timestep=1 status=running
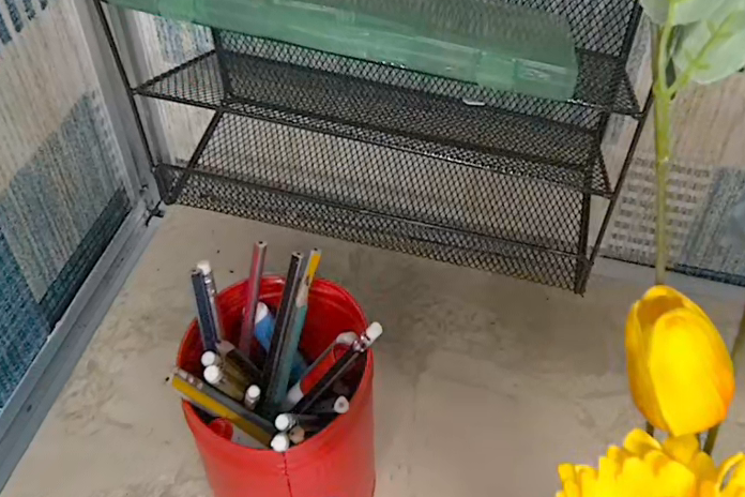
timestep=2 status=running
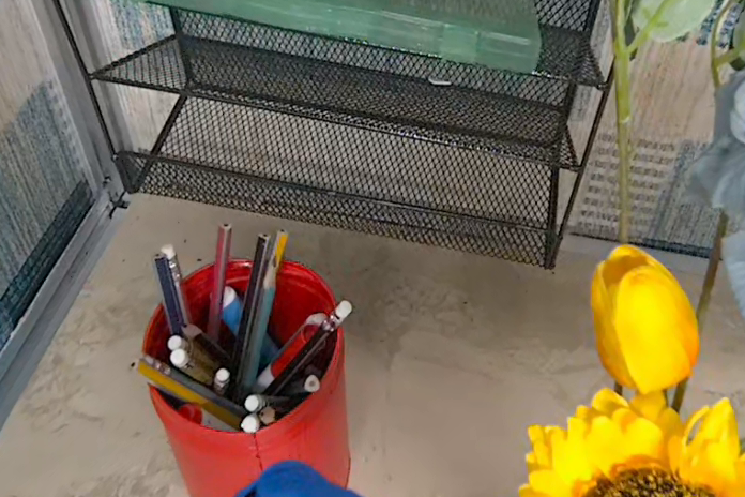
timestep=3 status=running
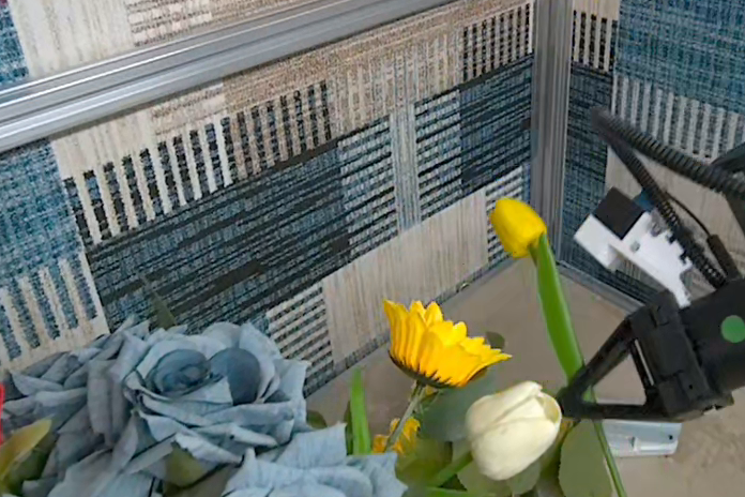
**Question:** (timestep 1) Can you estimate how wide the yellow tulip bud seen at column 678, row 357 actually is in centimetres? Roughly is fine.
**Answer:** approximately 3 cm

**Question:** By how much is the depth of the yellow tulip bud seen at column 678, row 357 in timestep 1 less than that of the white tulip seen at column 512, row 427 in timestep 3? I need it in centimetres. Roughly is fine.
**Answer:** 10 cm

